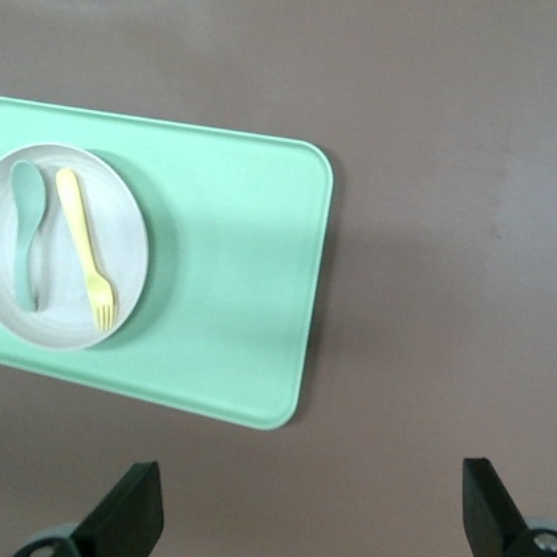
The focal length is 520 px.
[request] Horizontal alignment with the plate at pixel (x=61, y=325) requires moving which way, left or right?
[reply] Left.
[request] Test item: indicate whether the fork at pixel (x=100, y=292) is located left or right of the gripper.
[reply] Left.
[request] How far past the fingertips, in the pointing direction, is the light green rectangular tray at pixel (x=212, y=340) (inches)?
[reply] 12.6 in.
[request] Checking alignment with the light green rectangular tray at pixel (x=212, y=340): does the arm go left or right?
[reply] Left.
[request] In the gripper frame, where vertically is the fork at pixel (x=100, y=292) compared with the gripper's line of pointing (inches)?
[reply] Up 0.4 in.
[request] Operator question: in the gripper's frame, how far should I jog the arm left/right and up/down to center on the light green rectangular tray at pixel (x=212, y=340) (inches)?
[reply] Left 4.4 in / down 1.3 in.
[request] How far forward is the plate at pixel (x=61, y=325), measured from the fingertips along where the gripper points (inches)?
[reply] 13.6 in.
